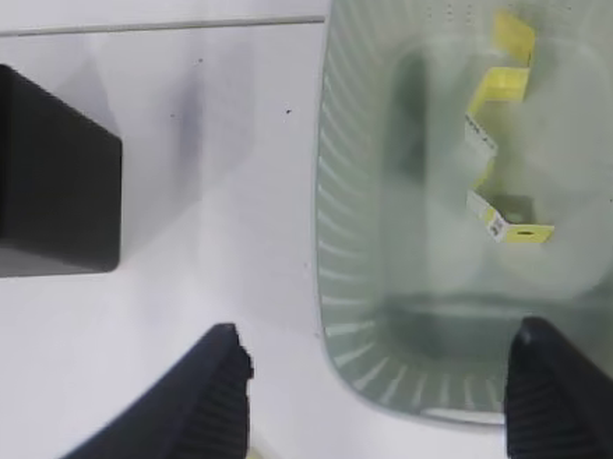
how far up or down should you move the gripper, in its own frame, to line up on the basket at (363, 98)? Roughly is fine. down: 2 cm
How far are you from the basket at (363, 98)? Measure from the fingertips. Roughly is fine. 23 cm
